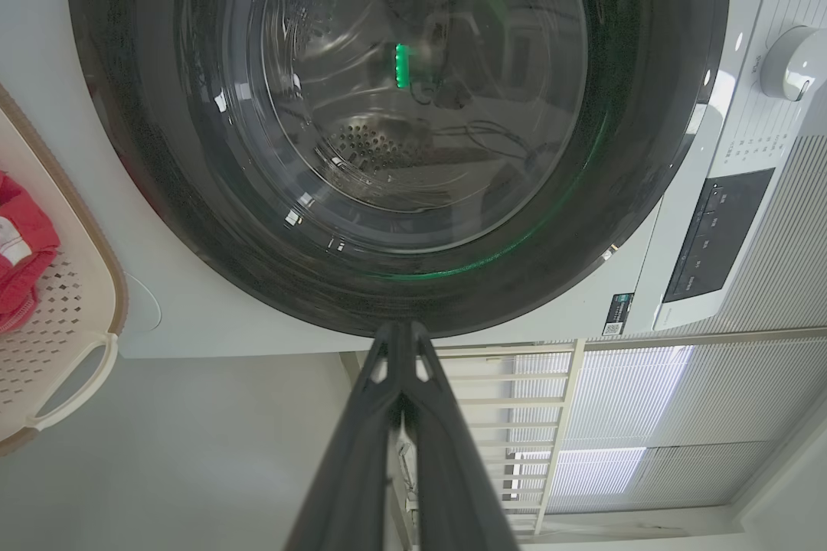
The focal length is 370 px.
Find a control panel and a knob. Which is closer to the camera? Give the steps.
Control panel: pixel (719, 230), depth: about 38.1 cm
Knob: pixel (795, 61), depth: about 27.5 cm
Compare the depths: 27.5 < 38.1
Closer: knob
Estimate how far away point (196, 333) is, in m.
0.467
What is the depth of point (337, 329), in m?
0.402
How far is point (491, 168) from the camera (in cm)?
34.5
